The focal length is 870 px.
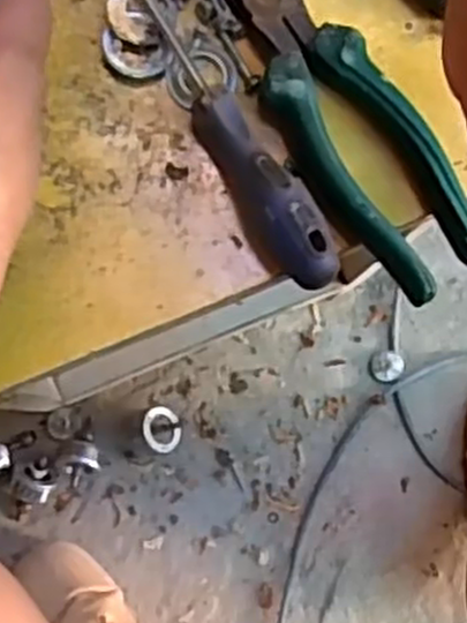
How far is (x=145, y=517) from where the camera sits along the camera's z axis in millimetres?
804

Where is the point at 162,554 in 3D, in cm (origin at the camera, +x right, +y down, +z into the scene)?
(-6.6, 22.4, 79.9)

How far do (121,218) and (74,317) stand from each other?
1.98 inches

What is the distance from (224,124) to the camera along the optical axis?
1.288ft

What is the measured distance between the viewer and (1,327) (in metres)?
0.391

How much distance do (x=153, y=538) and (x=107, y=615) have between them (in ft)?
0.291

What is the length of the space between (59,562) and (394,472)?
0.317 m

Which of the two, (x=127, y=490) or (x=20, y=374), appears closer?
(x=20, y=374)

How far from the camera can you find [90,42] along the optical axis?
1.359 feet

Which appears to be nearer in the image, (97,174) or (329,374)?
(97,174)

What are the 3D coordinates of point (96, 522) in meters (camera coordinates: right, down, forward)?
(-0.126, 0.194, 0.803)

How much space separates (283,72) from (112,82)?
7.9cm

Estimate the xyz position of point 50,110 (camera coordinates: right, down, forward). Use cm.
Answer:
(-8.3, -9.1, 40.9)

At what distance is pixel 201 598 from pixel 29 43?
1.985 ft

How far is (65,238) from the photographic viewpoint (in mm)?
401

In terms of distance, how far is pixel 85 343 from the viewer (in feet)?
1.302

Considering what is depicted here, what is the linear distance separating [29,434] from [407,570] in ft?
1.226

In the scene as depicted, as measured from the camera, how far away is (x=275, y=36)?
1.324ft

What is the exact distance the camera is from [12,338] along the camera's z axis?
0.392 metres

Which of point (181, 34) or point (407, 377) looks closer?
point (181, 34)

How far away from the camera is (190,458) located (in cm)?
81.0
